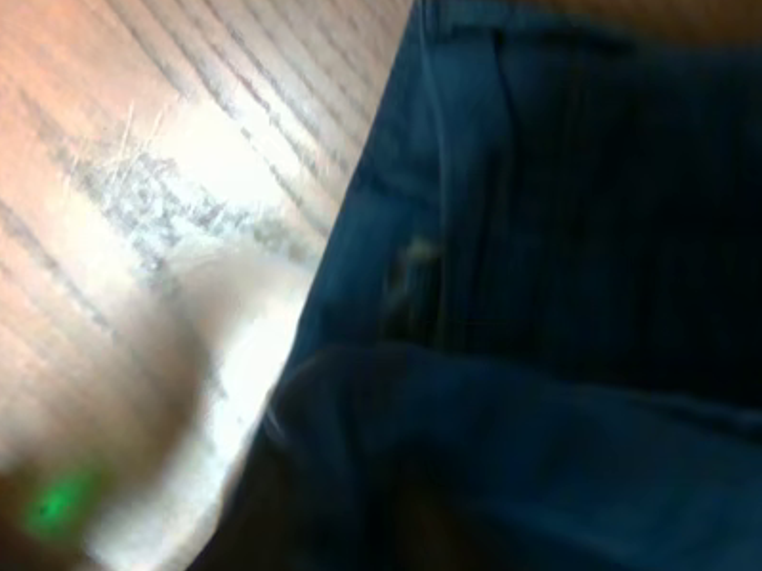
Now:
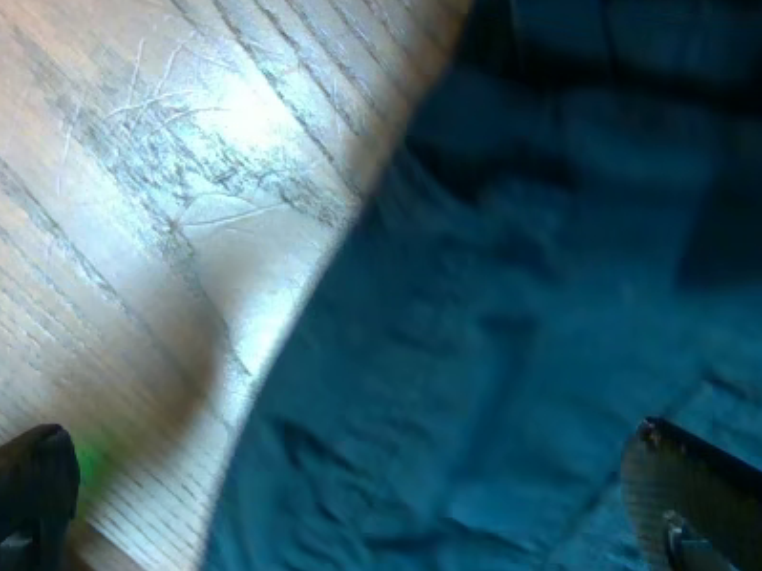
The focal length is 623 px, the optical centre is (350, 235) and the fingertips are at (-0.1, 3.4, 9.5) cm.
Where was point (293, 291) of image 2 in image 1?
[267, 320]
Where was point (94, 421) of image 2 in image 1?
[86, 445]
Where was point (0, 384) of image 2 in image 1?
out of view
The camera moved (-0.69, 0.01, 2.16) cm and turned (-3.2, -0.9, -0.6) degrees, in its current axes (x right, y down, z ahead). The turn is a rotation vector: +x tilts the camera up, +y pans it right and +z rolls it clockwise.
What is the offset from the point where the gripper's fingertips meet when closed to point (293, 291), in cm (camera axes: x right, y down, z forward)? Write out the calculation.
Match in image 1: (267, 320)
Lens distortion: small
With the camera's turn undone = (267, 320) rotated by (3.2, 0.9, 0.6) degrees = (277, 284)
Disparity in x = 277 - 293 = -16 px
Pixels from centre = 277 - 350 = -73 px
Depth = (focal length × move right - pixels from centre × move ahead) / disparity = (623 × (-0.69) - (-73) × 2.16) / (-16) = (-429.87 - (-157.68)) / (-16) = -272.19 / (-16) = 17.0 cm
Right of the camera = (x - centre x) × depth / focal length = (293 - 350) × 17.0 / 623 = -1.6 cm
Down from the camera = (y - centre y) × depth / focal length = (291 - 235) × 17.0 / 623 = 1.5 cm
Offset = (right, down, depth) - fingertips = (-1.6, 1.5, 17.0) - (-0.1, 3.4, 9.5) = (-1.5, -1.9, 7.5) cm
Is that point where the fingertips would close? no
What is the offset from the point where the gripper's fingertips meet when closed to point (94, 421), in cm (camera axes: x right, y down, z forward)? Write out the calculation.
Match in image 1: (86, 445)
Lens distortion: small, but the shift is too small to rely on once the turn is undone
Depth ≈ 20.7 cm
Right of the camera = (x - centre x) × depth / focal length = (94 - 350) × 20.7 / 623 = -8.5 cm
Down from the camera = (y - centre y) × depth / focal length = (421 - 235) × 20.7 / 623 = 6.2 cm
Offset = (right, down, depth) - fingertips = (-8.5, 6.2, 20.7) - (-0.1, 3.4, 9.5) = (-8.4, 2.8, 11.2) cm
Is that point where the fingertips would close? no
